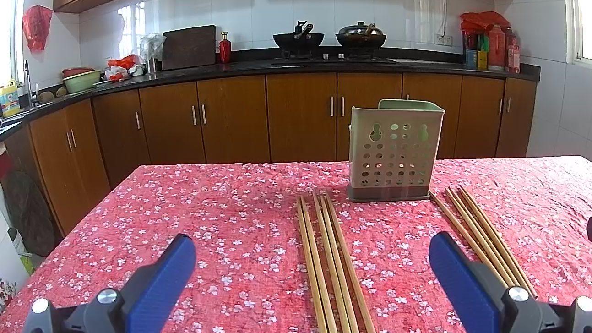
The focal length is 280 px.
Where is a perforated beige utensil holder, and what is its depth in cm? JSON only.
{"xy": [395, 139], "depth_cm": 37.3}
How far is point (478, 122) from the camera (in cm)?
159.7
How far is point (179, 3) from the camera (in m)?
1.664
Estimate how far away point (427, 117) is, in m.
0.359
